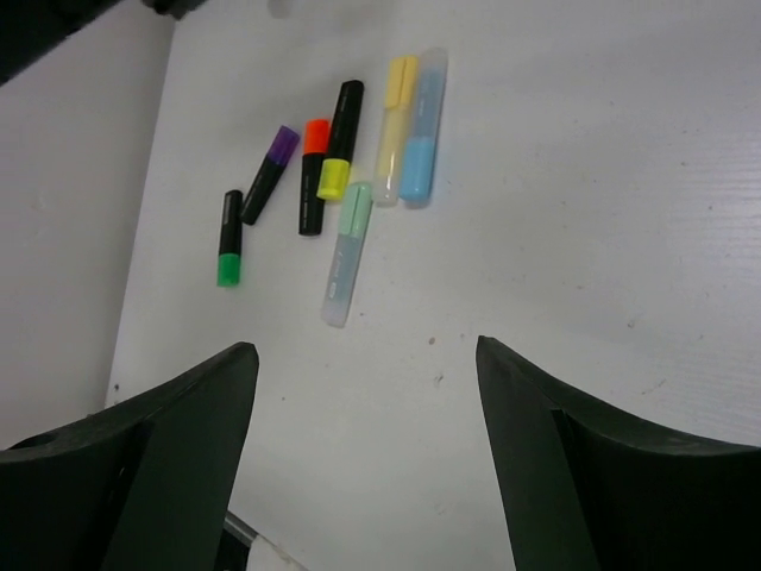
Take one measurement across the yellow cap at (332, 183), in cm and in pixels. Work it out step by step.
Actual size ≈ 3.5 cm
Endpoints: (330, 199), (338, 158)
Size in pixels = √((338 - 330)² + (199 - 158)²) = 42 px
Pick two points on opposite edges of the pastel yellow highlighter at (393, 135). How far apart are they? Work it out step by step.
Actual size ≈ 11.7 cm
Endpoints: (384, 204), (405, 56)
Size in pixels = √((405 - 384)² + (204 - 56)²) = 149 px
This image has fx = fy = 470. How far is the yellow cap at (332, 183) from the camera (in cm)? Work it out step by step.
Depth = focal length × actual size / size in pixels = 470 × 3.5 / 42 = 39.2 cm
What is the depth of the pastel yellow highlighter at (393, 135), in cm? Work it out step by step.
Depth = focal length × actual size / size in pixels = 470 × 11.7 / 149 = 36.9 cm
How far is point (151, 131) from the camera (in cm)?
71.9
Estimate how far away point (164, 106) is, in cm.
66.9
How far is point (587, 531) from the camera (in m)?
0.070
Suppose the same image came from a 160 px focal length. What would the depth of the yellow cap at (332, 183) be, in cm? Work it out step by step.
Depth = focal length × actual size / size in pixels = 160 × 3.5 / 42 = 13.3 cm
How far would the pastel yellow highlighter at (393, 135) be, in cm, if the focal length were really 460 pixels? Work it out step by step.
Depth = focal length × actual size / size in pixels = 460 × 11.7 / 149 = 36.1 cm
